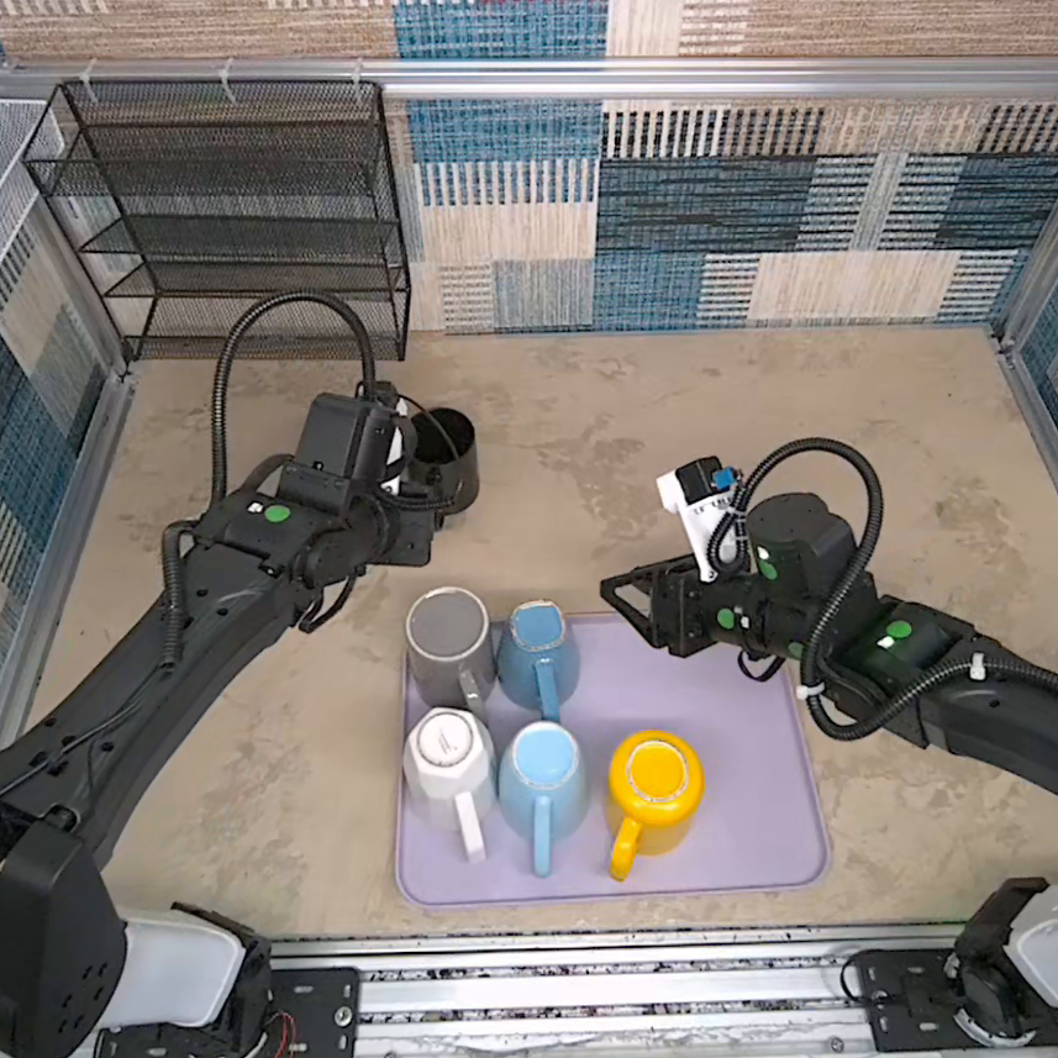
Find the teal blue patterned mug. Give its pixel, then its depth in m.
(537, 662), 0.848 m
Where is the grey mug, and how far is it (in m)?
(447, 632), 0.846 m
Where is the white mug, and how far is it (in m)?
(448, 767), 0.769 m
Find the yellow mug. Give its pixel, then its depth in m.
(658, 779), 0.771 m
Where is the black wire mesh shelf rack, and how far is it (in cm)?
(215, 219), 112.2 cm
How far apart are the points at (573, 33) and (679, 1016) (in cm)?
90.3
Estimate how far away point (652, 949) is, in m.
0.805
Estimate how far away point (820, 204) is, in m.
1.132
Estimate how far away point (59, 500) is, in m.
1.137
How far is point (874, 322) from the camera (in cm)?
127.0
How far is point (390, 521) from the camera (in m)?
0.727
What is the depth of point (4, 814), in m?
0.427
